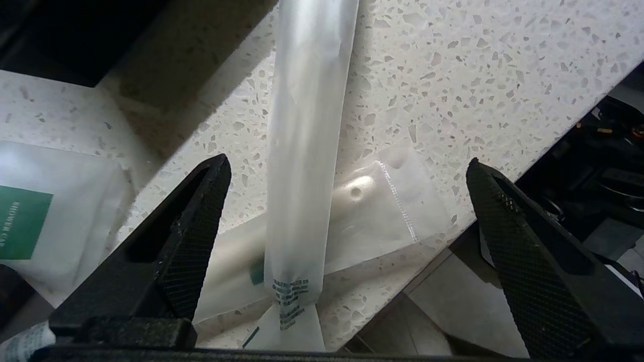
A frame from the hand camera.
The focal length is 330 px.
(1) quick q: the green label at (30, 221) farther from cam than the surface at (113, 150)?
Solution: nope
